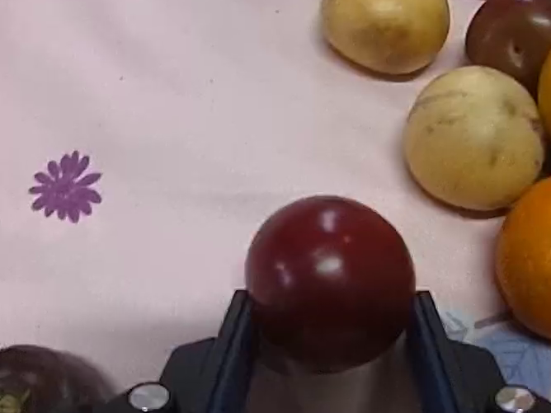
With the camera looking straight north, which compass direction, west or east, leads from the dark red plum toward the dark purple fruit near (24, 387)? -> West.
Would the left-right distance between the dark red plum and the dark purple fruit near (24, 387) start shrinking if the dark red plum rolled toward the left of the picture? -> Yes.
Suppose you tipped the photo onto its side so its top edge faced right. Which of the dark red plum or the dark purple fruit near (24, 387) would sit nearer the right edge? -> The dark red plum.
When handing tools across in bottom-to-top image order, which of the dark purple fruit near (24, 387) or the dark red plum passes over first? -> The dark purple fruit.
